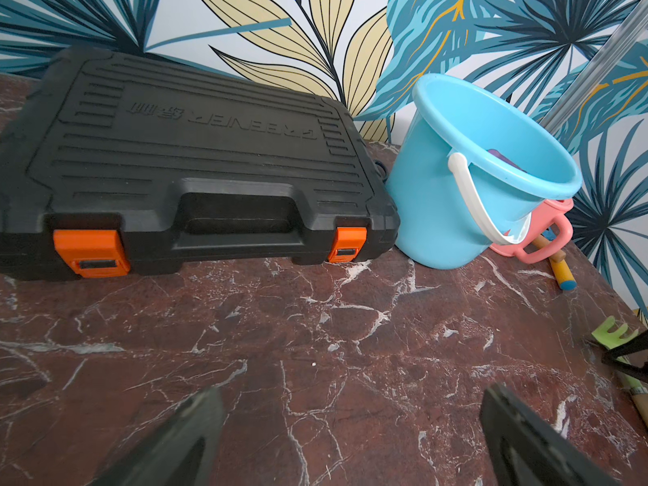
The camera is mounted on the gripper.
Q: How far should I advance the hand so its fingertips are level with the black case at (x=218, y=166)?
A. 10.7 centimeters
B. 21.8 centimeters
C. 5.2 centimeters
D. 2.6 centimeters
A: B
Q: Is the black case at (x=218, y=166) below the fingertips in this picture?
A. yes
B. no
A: B
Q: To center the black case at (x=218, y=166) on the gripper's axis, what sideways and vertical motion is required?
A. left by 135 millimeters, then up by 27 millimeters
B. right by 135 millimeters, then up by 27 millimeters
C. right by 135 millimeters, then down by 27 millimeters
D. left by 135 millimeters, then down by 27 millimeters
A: A
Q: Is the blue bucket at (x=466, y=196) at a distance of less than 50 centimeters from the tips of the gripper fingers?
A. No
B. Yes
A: B
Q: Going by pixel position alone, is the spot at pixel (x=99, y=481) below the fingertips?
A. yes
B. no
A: A
